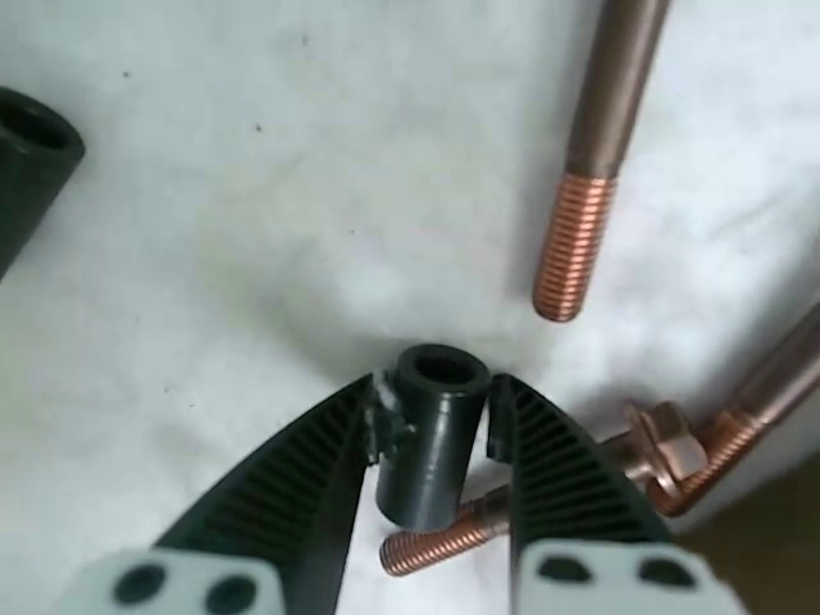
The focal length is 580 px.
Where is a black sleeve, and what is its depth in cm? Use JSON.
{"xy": [429, 442], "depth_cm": 11.2}
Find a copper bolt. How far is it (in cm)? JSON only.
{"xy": [602, 142], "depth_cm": 9.2}
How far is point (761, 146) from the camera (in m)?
0.095
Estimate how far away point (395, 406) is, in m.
0.111
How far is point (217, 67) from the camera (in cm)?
9.5
